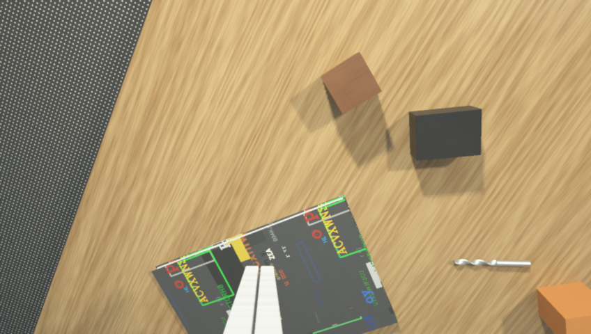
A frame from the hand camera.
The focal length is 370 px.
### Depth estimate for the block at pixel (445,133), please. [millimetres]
279

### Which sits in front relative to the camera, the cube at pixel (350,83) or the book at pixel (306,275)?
cube

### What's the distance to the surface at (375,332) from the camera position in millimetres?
360

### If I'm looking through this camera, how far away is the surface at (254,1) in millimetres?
287

